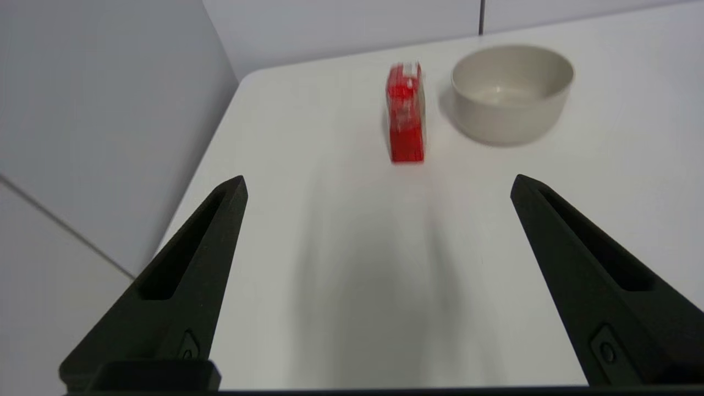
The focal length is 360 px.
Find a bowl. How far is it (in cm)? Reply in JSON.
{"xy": [512, 78], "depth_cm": 40.2}
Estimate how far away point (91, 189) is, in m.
0.295
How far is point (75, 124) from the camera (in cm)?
28.5
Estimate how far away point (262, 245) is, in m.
0.333
